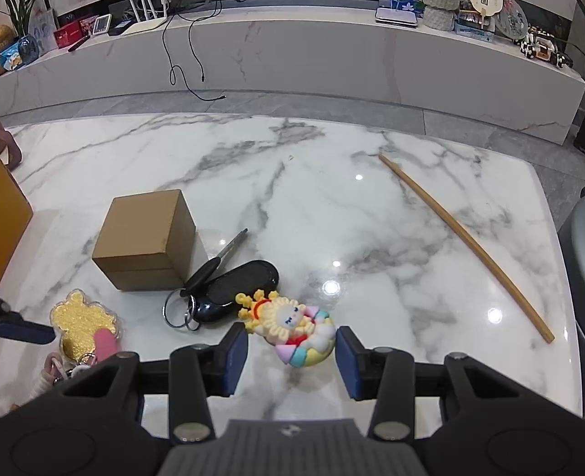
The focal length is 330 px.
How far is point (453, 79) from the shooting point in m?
1.01

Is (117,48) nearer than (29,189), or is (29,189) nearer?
(29,189)

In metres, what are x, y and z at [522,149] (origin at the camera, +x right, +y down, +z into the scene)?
(0.817, -0.325, 0.988)

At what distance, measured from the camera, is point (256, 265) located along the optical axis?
22.9 centimetres

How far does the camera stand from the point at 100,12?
4.260 ft

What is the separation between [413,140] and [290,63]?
974mm

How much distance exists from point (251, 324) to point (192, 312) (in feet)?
0.27

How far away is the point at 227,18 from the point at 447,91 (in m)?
0.84

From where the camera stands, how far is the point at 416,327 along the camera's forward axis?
20.6 centimetres

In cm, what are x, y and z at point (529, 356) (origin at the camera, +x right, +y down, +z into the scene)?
(16.4, 7.9, 18.3)

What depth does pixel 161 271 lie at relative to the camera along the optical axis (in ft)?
0.70

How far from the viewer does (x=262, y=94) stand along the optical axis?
1242 millimetres

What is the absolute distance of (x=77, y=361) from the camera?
0.19m

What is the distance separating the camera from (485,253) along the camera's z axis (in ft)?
0.77

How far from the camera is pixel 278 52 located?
3.651 ft

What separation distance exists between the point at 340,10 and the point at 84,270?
4.174ft

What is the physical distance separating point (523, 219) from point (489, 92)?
3.334ft

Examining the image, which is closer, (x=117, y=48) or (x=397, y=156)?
(x=397, y=156)

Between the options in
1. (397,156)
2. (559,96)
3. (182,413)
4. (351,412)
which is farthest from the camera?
(559,96)

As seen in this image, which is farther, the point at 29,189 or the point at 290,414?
the point at 29,189

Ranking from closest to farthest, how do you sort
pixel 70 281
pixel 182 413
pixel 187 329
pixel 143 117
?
1. pixel 182 413
2. pixel 187 329
3. pixel 70 281
4. pixel 143 117

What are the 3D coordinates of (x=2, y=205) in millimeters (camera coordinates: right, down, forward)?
(-294, -37, 251)

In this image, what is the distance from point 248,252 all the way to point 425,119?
42.08 inches
